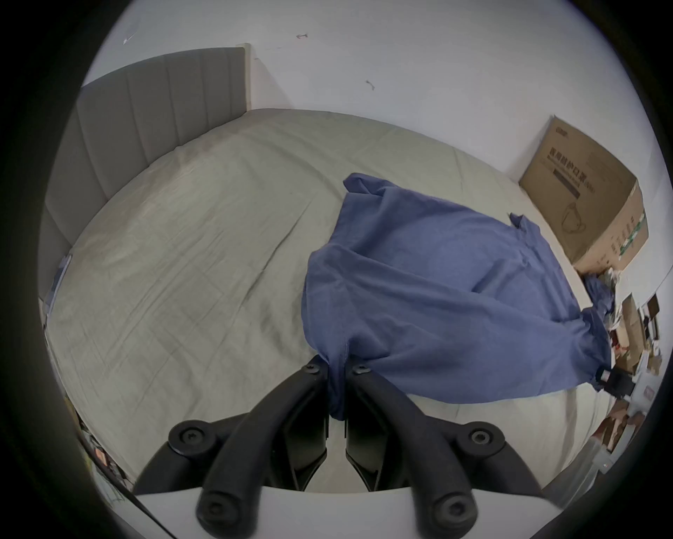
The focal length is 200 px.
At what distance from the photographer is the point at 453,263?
24.4 centimetres

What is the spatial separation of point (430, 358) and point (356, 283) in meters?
0.098

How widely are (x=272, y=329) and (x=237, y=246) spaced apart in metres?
0.114

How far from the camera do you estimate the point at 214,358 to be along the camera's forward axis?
146mm

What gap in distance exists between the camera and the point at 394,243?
246mm

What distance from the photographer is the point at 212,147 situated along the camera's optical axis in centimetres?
40.0

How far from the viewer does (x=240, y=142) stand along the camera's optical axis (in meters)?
0.415

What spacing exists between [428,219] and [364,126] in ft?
1.840

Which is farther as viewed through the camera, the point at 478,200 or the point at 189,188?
the point at 478,200

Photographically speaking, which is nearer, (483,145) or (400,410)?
(400,410)

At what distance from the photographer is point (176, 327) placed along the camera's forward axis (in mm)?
153

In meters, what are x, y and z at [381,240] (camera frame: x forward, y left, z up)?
(0.244, -0.056, 0.038)

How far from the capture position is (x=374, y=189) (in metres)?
0.274

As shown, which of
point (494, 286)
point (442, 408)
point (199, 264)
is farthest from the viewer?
point (494, 286)

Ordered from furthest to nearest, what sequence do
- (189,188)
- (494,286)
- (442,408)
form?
1. (189,188)
2. (494,286)
3. (442,408)

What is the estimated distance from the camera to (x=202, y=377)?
5.23 inches

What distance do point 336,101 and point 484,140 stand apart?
746mm

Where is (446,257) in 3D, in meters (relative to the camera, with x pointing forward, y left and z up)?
(0.247, -0.151, 0.017)

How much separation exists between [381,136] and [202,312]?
0.684 meters

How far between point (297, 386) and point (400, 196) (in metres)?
0.263

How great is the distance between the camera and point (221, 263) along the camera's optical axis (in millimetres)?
205

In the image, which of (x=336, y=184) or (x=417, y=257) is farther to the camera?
(x=336, y=184)

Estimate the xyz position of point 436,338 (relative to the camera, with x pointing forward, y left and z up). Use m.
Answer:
(0.166, -0.094, -0.065)
